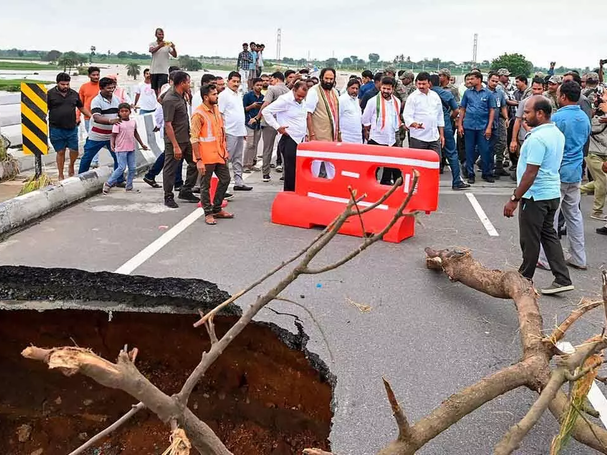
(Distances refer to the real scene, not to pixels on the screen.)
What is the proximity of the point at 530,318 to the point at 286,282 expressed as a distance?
2447mm

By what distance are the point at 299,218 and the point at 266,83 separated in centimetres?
598

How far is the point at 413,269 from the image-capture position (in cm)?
647

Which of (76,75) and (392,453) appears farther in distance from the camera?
(76,75)

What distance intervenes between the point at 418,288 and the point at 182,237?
286 centimetres

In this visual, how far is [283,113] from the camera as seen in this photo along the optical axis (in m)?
9.36

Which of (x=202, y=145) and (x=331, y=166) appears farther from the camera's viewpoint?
(x=331, y=166)

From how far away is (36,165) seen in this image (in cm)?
1033

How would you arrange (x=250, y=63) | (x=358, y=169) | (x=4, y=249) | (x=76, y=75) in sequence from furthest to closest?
1. (x=76, y=75)
2. (x=250, y=63)
3. (x=358, y=169)
4. (x=4, y=249)

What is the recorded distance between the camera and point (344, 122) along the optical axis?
1004cm

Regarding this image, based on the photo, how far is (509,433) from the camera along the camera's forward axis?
2.68 metres

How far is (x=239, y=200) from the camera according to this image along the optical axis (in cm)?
951

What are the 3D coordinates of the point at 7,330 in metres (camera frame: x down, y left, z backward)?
(0.94, 2.71, -5.87)

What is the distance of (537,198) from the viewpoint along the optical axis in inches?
227

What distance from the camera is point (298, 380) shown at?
4.83 metres

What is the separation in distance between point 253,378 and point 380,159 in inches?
135

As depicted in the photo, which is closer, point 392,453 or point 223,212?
point 392,453

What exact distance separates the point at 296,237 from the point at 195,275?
6.16 feet

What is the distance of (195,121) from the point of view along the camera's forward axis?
26.0 feet

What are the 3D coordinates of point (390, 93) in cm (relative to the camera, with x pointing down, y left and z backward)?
(-210, -136, -1010)

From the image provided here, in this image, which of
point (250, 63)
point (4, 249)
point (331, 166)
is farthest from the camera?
point (250, 63)

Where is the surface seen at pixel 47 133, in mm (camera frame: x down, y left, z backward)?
(-1581, 4276, -10719)

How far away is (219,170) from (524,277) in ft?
13.9
